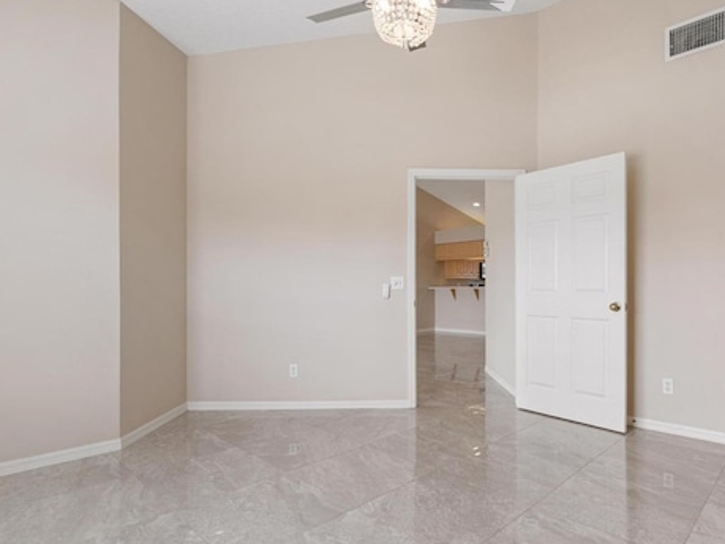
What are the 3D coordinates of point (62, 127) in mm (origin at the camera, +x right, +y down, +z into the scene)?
(-1962, -948, 2995)

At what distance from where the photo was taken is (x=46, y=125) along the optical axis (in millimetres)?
2955

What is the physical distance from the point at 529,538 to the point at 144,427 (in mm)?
2874

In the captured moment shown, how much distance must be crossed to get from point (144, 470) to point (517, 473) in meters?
2.31

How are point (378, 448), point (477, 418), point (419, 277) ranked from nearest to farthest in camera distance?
point (378, 448), point (477, 418), point (419, 277)

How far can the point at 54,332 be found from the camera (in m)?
2.93

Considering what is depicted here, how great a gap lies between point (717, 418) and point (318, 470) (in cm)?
282

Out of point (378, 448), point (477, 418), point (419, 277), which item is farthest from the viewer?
point (419, 277)

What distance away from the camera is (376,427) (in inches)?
129

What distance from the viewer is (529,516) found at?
1.92 metres

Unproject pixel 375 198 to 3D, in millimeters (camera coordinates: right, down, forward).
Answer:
(135, -665, 3829)

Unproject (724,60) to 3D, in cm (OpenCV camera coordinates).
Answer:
(256, -149, 276)

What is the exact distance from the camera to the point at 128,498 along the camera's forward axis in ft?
7.67

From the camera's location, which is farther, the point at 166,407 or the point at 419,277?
the point at 419,277

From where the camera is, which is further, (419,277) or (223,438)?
(419,277)

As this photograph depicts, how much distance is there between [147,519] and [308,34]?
3774 millimetres

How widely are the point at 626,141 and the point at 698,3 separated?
3.30 ft

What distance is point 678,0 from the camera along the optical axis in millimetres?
2974

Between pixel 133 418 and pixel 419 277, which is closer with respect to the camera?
pixel 133 418

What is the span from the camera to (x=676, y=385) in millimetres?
2896

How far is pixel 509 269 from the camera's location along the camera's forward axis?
441cm

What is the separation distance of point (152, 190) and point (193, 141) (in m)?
0.72

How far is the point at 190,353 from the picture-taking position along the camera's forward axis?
3894 mm
